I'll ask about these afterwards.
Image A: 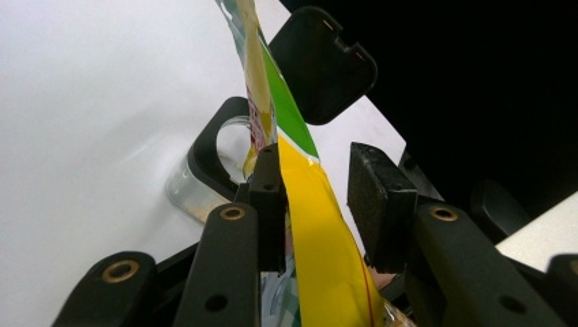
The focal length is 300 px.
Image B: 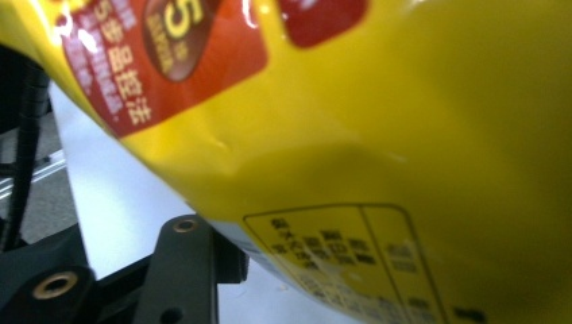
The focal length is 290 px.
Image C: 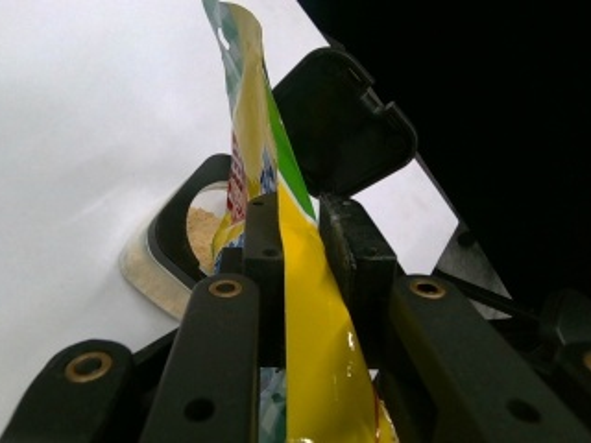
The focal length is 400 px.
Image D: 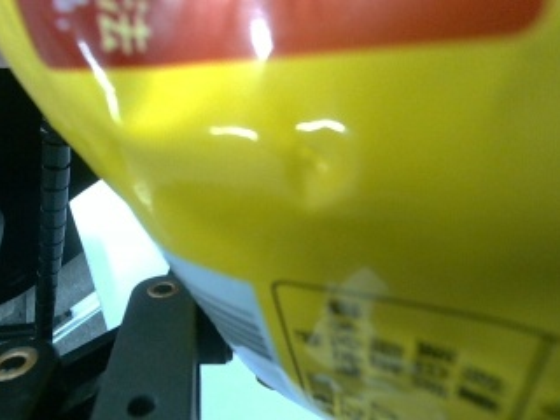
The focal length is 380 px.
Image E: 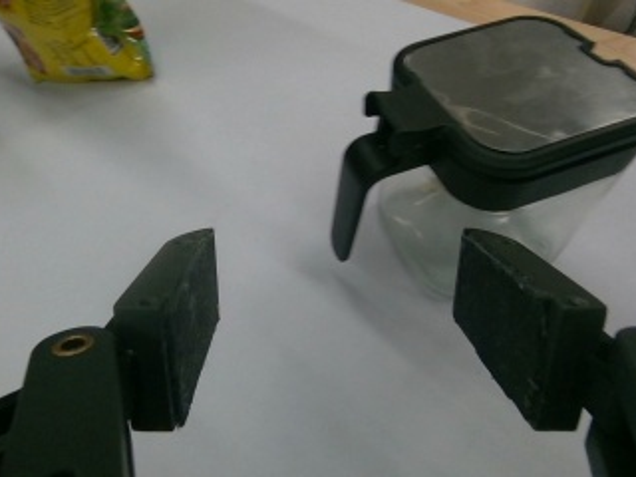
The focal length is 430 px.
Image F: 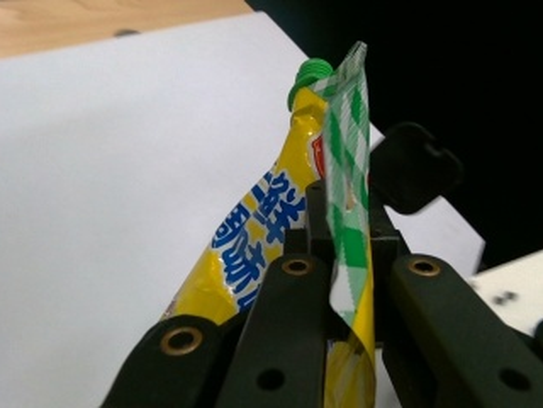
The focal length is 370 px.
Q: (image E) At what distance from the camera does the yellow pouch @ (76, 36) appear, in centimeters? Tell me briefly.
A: That's 26.6 cm.
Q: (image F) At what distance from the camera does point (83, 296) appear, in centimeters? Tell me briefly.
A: Close to 26.7 cm.
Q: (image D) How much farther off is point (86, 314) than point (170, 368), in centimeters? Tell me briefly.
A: Around 111.0 cm deeper.
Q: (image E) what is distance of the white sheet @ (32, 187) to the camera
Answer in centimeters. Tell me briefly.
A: 25.0 cm or so.
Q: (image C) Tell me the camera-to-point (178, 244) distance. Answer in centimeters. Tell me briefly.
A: The depth is 19.4 cm.
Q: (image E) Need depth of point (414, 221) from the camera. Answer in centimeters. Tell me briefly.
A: 22.1 cm, roughly.
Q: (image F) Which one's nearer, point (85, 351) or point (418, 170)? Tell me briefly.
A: It looks like point (85, 351) is nearer.
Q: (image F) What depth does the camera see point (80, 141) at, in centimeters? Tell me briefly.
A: Estimated at 32.5 cm.
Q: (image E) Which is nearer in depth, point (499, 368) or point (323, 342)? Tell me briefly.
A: Point (499, 368) is closer.
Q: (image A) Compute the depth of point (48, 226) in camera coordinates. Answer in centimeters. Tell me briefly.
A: Looks like 19.7 cm.
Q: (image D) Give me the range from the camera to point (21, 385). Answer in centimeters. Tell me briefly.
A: The depth is 6.2 cm.
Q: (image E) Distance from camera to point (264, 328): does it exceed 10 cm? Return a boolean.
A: true
